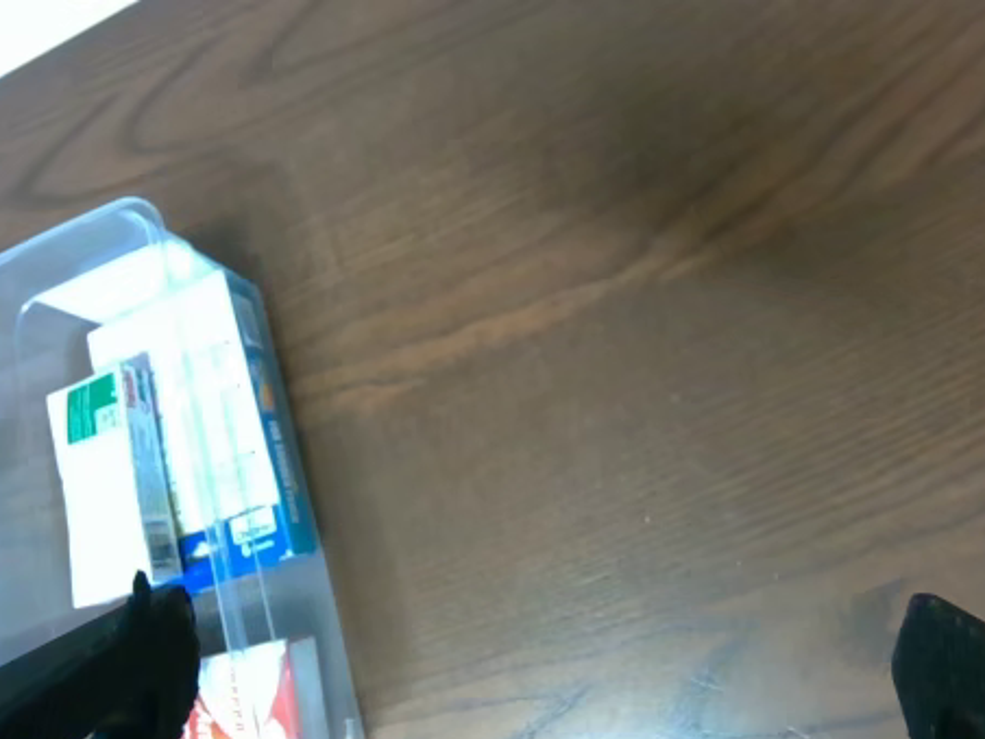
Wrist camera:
How far is the container at (55, 286) from my fingertips? Give it in inches.
Close to 16.0 inches.
